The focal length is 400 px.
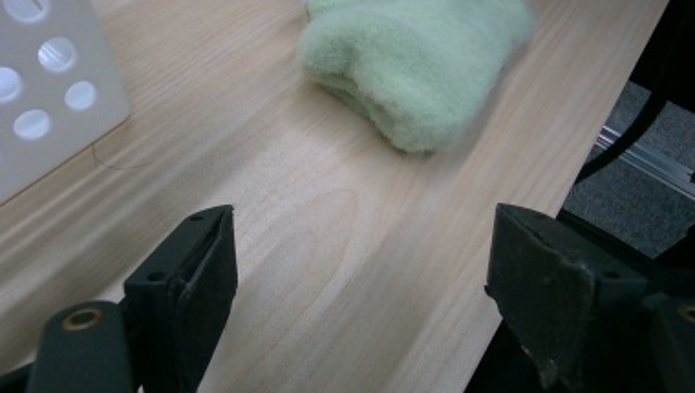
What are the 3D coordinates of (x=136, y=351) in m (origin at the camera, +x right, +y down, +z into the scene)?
(-0.034, 0.025, 0.061)

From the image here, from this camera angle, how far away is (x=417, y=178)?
0.476ft

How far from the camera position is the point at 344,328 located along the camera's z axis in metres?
0.11

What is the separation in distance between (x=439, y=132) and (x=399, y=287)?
54 millimetres

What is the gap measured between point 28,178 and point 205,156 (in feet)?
0.17

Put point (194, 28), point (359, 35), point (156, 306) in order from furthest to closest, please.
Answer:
point (194, 28), point (359, 35), point (156, 306)

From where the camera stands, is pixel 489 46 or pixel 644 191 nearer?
pixel 489 46

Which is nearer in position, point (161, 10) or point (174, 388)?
point (174, 388)

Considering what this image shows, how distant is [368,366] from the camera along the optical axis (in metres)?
0.11

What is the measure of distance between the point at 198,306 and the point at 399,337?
0.07 meters

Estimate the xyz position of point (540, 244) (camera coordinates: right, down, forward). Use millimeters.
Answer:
(37, 9, 77)

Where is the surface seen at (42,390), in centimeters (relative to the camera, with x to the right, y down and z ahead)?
(-3.8, 2.4, 4.7)

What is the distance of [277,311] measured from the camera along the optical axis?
0.11m

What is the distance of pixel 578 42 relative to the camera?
7.97 inches

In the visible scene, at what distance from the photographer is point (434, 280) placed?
0.13 metres

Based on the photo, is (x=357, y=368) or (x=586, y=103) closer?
(x=357, y=368)

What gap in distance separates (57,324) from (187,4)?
0.510 feet

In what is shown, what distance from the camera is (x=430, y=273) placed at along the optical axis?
128 millimetres

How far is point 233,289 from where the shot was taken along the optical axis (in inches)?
3.64

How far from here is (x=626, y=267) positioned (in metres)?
0.07

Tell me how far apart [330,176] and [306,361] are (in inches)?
2.40

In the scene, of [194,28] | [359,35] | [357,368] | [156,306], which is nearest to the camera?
[156,306]

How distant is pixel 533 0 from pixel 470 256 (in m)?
0.16
